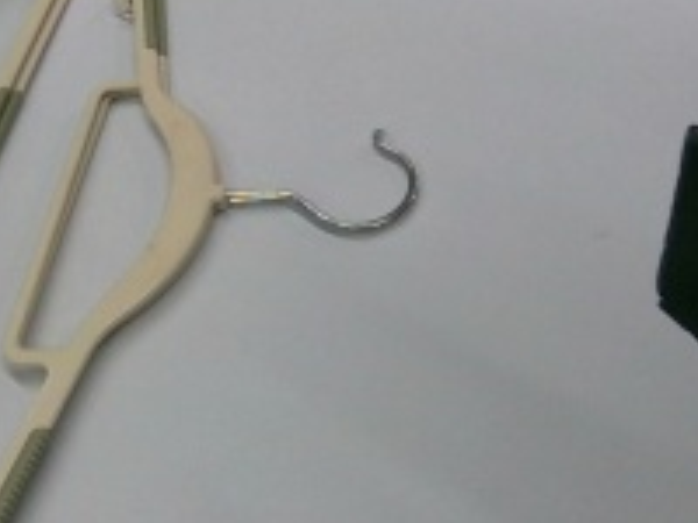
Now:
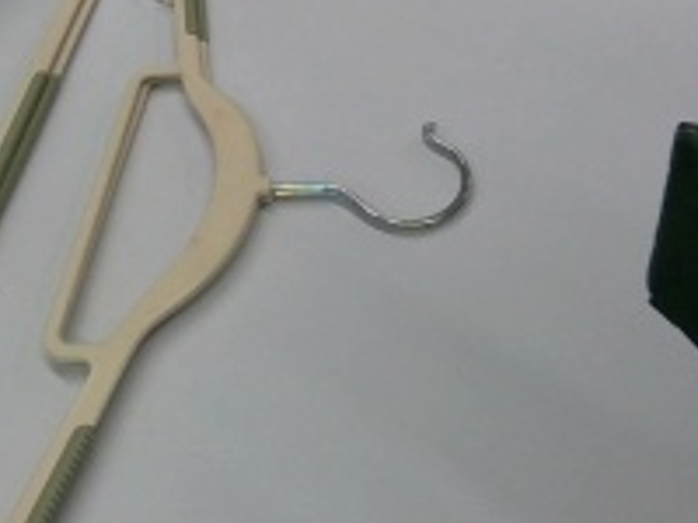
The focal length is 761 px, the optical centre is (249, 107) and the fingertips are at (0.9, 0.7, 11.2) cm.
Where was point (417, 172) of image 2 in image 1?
[366, 177]
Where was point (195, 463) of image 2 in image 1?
[148, 461]
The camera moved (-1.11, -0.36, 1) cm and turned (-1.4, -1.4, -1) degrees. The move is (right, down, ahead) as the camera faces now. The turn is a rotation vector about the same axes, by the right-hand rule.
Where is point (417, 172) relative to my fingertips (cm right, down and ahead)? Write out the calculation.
In image 1: (366, 177)
Lens distortion: small
With the camera's turn undone = (366, 177) rotated by (1.4, 1.4, 1) degrees = (384, 161)
Parallax in x = 384 - 417 = -33 px
Pixels from centre = 384 - 249 = 135 px
Depth = (focal length * move right - pixels from centre * move ahead) / parallax = (761 * (-1.11) - 135 * 1) / (-33) = (-844.71 - 135) / (-33) = -979.71 / (-33) = 29.7 cm
Right of the camera = (x - centre x) * depth / focal length = (417 - 249) * 29.7 / 761 = 6.6 cm
Down from the camera = (y - centre y) * depth / focal length = (172 - 107) * 29.7 / 761 = 2.5 cm
Offset = (right, down, depth) - fingertips = (6.6, 2.5, 29.7) - (0.9, 0.7, 11.2) = (5.7, 1.8, 18.5) cm
Would the fingertips close on that exact spot? no
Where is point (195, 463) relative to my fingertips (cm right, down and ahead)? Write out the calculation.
In image 1: (148, 461)
Lens distortion: small
With the camera's turn undone = (148, 461) rotated by (1.4, 1.4, 1) degrees = (162, 436)
Parallax in x = 162 - 195 = -33 px
Pixels from centre = 162 - 249 = -87 px
Depth = (focal length * move right - pixels from centre * move ahead) / parallax = (761 * (-1.11) - (-87) * 1) / (-33) = (-844.71 - (-87)) / (-33) = -757.71 / (-33) = 23.0 cm
Right of the camera: about -1.7 cm
Down from the camera: about 10.9 cm
Offset = (right, down, depth) - fingertips = (-1.7, 10.9, 23.0) - (0.9, 0.7, 11.2) = (-2.6, 10.2, 11.8) cm
Would the fingertips close on that exact spot? no
